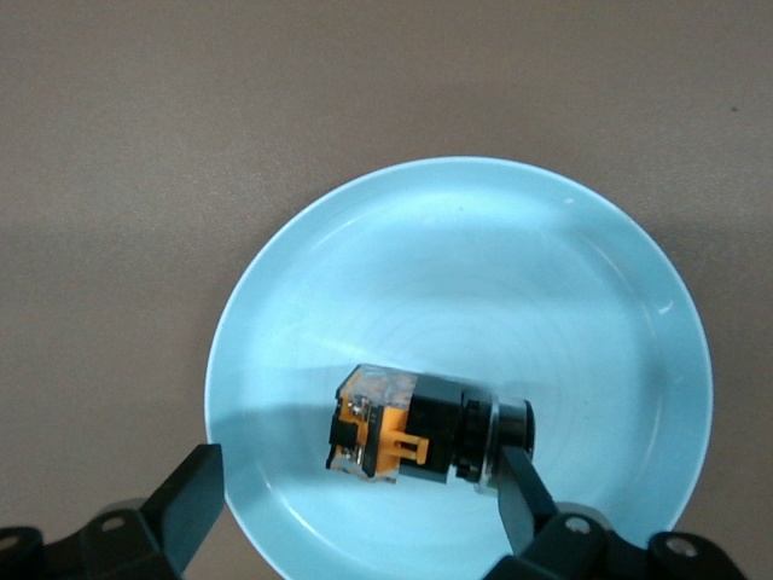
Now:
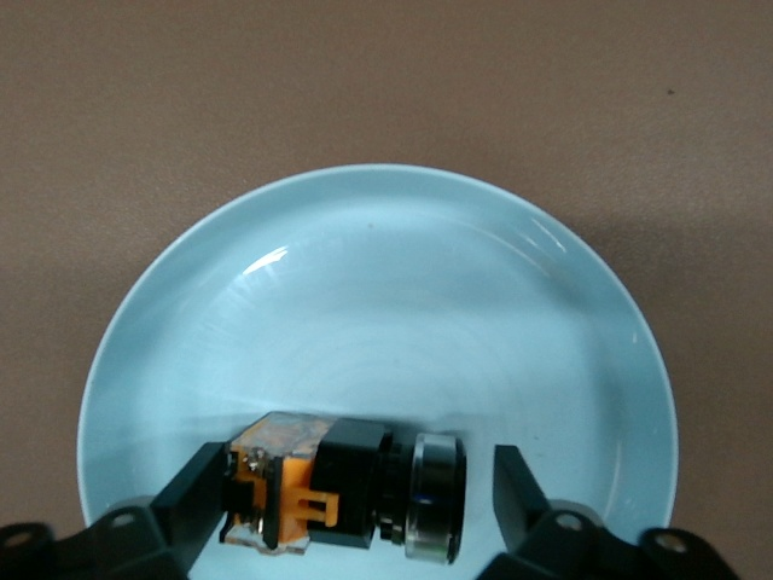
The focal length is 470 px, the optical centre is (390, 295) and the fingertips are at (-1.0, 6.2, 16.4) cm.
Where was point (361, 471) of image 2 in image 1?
[448, 422]
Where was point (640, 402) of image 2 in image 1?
[682, 380]
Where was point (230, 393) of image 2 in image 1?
[326, 345]
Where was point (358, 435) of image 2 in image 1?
[442, 391]
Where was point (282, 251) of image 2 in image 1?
[380, 227]
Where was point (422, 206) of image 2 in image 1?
[508, 195]
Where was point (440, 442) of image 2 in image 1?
[512, 403]
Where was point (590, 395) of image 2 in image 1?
[637, 372]
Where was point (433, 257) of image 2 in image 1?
[513, 241]
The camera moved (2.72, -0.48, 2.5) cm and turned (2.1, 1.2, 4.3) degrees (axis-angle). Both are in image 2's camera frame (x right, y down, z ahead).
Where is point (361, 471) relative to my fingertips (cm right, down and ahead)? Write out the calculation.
Match in image 1: (448, 422)
Lens distortion: small
Without the rotation = (448, 422) rotated by (-2.1, -1.2, -4.3) degrees = (449, 436)
Disparity in x = 449 - 361 = 88 px
Pixels from centre = 449 - 390 = 59 px
Depth = (focal length * move right - pixels from centre * move ahead) / disparity = (470 * 2.72 - 59 * 2.5) / 88 = (1278.4 - 147.5) / 88 = 1130.9 / 88 = 12.9 cm
Right of the camera = (x - centre x) * depth / focal length = (361 - 390) * 12.9 / 470 = -0.8 cm
Down from the camera = (y - centre y) * depth / focal length = (471 - 295) * 12.9 / 470 = 4.8 cm
Offset = (right, down, depth) - fingertips = (-0.8, 4.8, 12.9) - (-1.0, 6.2, 16.4) = (0.2, -1.4, -3.5) cm
If I closed now, would that point be between the fingertips? maybe
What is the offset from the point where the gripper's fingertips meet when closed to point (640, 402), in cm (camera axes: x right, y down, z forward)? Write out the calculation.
Match in image 1: (682, 380)
Lens distortion: small
Without the rotation = (682, 380) rotated by (-2.1, -1.2, -4.3) degrees = (676, 375)
Disparity in x = 676 - 640 = 36 px
Pixels from centre = 676 - 390 = 286 px
Depth = (focal length * move right - pixels from centre * move ahead) / disparity = (470 * 2.72 - 286 * 2.5) / 36 = (1278.4 - 715) / 36 = 563.4 / 36 = 15.6 cm
Right of the camera: about 8.4 cm
Down from the camera: about 3.6 cm
Offset = (right, down, depth) - fingertips = (8.4, 3.6, 15.6) - (-1.0, 6.2, 16.4) = (9.4, -2.6, -0.8) cm
If I closed now, would that point be between the fingertips? no
